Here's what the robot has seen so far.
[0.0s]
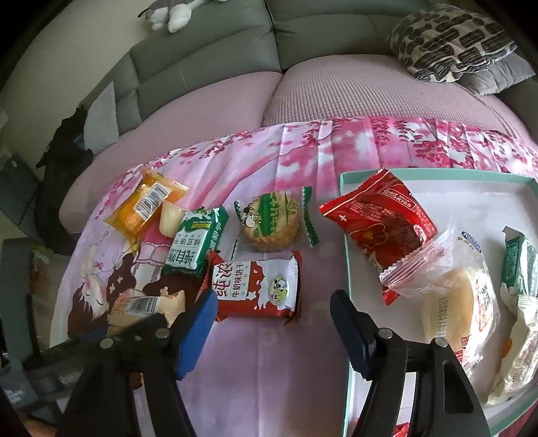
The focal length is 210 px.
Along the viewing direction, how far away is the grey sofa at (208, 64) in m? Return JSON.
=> {"value_m": 0.615}
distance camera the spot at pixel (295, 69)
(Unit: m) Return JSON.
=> {"value_m": 0.534}
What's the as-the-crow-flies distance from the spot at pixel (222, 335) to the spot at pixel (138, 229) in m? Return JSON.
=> {"value_m": 0.169}
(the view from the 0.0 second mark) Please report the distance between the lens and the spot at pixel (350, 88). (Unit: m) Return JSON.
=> {"value_m": 0.307}
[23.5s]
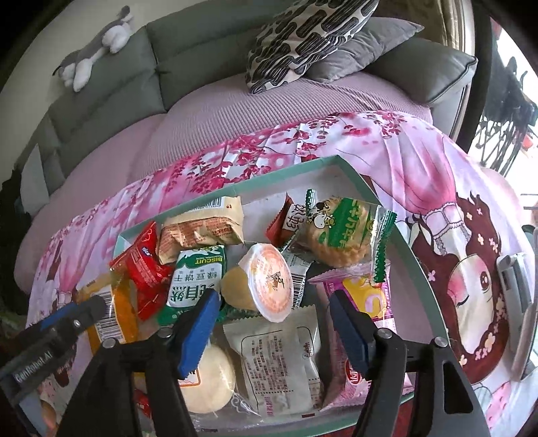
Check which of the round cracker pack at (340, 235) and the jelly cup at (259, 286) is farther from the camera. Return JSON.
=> {"value": "round cracker pack"}
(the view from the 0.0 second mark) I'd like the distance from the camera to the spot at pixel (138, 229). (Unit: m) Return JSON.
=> {"value_m": 0.217}
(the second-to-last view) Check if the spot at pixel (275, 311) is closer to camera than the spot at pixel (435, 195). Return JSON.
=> {"value": true}
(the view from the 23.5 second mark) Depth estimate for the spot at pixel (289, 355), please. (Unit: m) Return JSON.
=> {"value_m": 0.114}
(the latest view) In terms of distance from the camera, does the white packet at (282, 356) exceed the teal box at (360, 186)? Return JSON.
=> {"value": false}
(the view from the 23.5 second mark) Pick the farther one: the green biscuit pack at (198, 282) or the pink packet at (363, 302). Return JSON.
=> {"value": "green biscuit pack"}
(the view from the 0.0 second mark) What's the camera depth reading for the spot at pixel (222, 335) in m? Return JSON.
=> {"value_m": 0.149}
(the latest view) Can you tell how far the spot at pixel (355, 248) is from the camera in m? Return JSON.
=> {"value_m": 0.128}
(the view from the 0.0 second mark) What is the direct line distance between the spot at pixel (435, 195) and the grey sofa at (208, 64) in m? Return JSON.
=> {"value_m": 0.937}
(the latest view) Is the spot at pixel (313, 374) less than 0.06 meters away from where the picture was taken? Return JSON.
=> {"value": false}
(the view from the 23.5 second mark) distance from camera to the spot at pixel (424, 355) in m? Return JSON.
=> {"value_m": 0.057}
